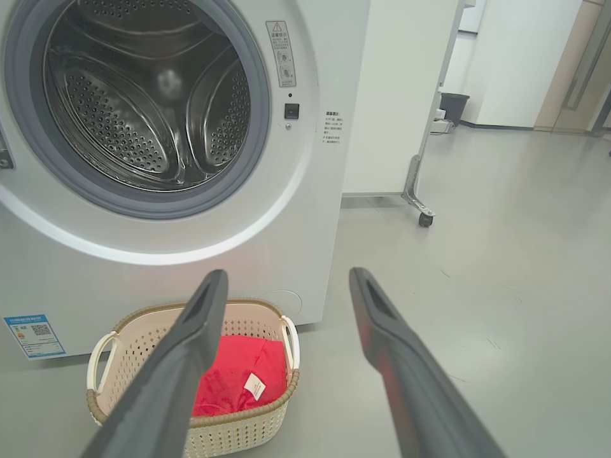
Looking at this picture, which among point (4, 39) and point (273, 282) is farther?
point (273, 282)

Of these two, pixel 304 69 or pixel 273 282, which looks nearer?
pixel 304 69

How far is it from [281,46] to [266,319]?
16.81 inches

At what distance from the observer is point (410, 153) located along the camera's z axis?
1.282 metres

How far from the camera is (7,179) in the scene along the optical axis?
387 mm

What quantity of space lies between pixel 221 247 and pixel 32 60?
35.6 centimetres

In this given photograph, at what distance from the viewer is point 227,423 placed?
1.261ft

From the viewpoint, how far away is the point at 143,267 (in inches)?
19.99

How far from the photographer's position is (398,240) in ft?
3.946

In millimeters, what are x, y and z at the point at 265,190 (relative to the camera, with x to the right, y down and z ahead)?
(-65, -63, 511)

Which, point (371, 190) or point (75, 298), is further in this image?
point (371, 190)

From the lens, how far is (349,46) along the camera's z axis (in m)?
0.429

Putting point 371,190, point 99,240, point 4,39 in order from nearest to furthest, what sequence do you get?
point 4,39 → point 99,240 → point 371,190

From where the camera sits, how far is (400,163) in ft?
4.255

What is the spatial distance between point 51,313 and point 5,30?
413 mm

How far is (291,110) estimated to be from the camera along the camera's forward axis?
1.524ft

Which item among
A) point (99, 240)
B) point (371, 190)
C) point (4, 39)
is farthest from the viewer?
point (371, 190)

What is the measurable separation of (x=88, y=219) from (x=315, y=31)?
0.424 metres

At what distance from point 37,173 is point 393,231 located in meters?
1.130

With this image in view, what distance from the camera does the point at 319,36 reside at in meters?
0.415

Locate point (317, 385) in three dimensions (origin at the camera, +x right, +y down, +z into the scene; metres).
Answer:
(0.025, 0.310, 0.599)

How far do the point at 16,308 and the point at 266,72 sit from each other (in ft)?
1.794

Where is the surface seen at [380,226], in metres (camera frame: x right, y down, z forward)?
(0.305, -0.008, 1.284)
